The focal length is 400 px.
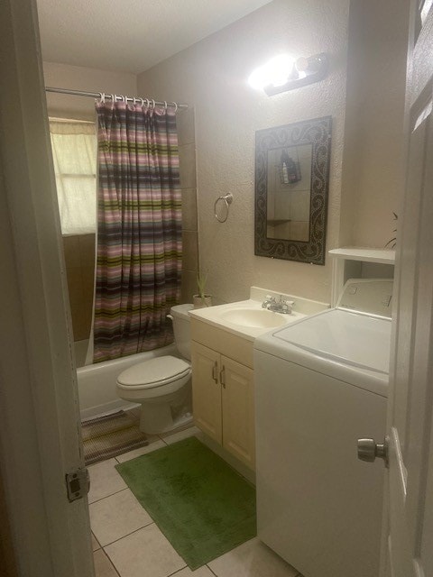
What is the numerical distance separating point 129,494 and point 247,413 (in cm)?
77

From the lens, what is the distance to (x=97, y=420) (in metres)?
2.77

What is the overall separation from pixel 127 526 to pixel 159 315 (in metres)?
1.45

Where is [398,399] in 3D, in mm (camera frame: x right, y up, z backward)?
(361, -222, -799)

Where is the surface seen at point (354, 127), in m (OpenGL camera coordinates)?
(0.63, 0.74, -1.85)

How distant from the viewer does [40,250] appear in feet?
1.87

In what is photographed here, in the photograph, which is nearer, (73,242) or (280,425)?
(280,425)

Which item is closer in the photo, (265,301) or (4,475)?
(4,475)

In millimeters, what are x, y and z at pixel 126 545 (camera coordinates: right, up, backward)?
(-396, -1135, -1771)

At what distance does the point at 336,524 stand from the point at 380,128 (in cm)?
159

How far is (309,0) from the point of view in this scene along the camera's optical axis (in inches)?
73.0

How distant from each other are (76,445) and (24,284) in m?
0.29

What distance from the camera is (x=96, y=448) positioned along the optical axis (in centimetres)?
246

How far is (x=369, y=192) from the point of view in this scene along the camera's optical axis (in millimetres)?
1881

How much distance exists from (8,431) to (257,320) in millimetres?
1764

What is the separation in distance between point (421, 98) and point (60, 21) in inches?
90.0

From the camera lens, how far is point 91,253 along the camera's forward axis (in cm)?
316

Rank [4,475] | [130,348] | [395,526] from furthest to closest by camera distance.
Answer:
[130,348] → [395,526] → [4,475]

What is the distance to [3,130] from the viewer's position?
0.52m

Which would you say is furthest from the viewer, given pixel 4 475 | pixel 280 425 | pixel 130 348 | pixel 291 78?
pixel 130 348

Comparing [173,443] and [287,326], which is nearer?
[287,326]

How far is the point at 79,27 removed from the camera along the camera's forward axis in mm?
2301

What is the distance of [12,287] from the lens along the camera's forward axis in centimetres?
56
